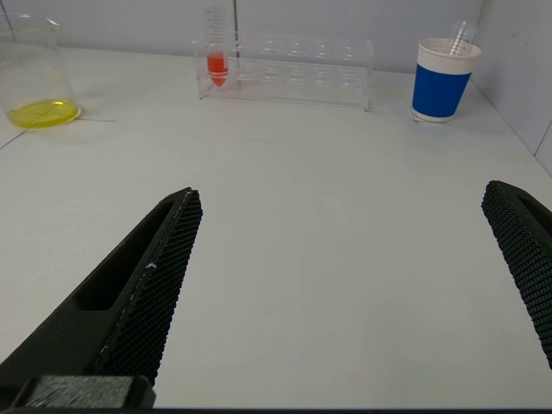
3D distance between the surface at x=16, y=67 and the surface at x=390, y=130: 16.5 inches
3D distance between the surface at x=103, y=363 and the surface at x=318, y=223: 10.3 inches
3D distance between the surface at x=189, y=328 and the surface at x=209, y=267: 2.1 inches
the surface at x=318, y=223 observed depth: 12.8 inches
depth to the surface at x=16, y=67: 16.5 inches
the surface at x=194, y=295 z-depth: 10.5 inches
